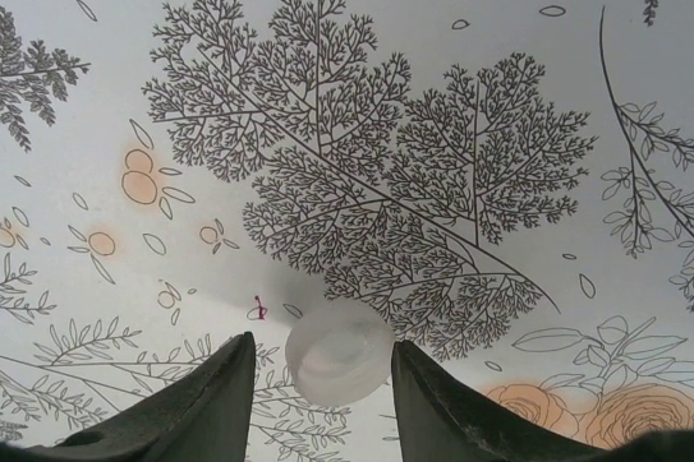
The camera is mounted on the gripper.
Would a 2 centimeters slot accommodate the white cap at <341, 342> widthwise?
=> No.
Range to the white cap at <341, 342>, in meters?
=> 0.152 meters.
